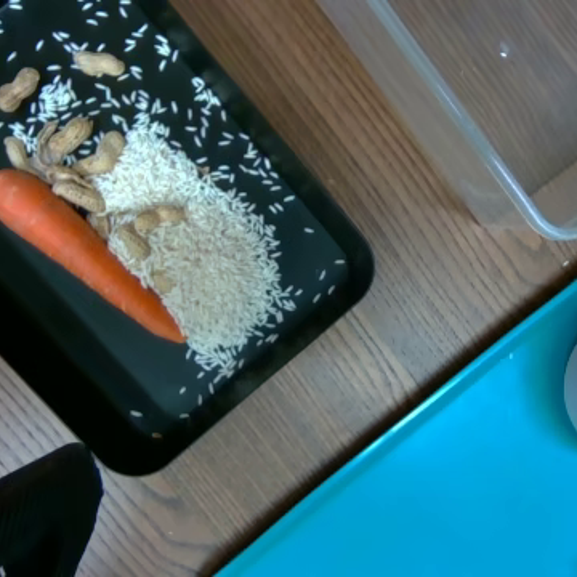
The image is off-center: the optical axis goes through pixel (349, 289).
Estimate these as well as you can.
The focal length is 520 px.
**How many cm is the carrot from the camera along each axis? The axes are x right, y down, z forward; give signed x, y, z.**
-17.0, -4.1, 27.9

